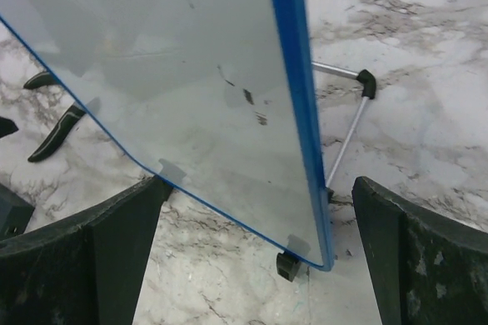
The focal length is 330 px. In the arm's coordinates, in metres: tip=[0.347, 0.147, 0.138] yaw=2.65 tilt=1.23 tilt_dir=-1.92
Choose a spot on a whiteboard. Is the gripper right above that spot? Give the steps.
Whiteboard: pixel (176, 37)
Where the gripper would land: (261, 187)
Error right in the picture ≈ 0.000 m
Error up in the picture ≈ 0.035 m
Picture right, in the arm's axes = (cos(yaw), sin(yaw)) = (cos(2.65), sin(2.65)) = (-0.882, 0.472)
Picture up, in the arm's axes = (-sin(yaw), cos(yaw)) = (-0.472, -0.882)
Move = error right × picture right + error up × picture up = 0.000 × (-0.882, 0.472) + 0.035 × (-0.472, -0.882) = (-0.017, -0.031) m
Target = tip + move = (0.347, 0.147) + (-0.017, -0.031) = (0.330, 0.116) m
Distance to move = √((-0.017)² + (-0.031)²) = 0.035 m
Lined up (within 0.02 m)? 0.035 ≥ 0.02, so no
